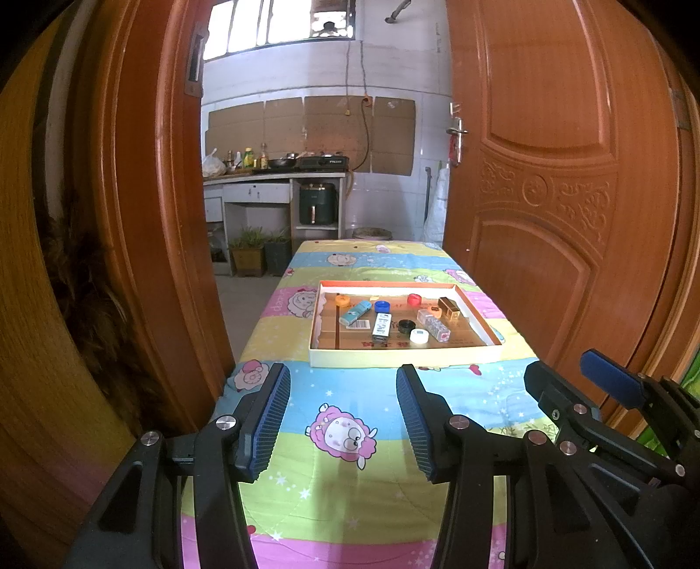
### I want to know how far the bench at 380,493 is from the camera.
Around 21.3 cm.

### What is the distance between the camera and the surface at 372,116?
That's 177.9 cm.

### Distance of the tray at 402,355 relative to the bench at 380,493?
My estimate is 19.5 cm.

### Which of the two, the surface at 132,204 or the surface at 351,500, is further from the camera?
That's the surface at 351,500.

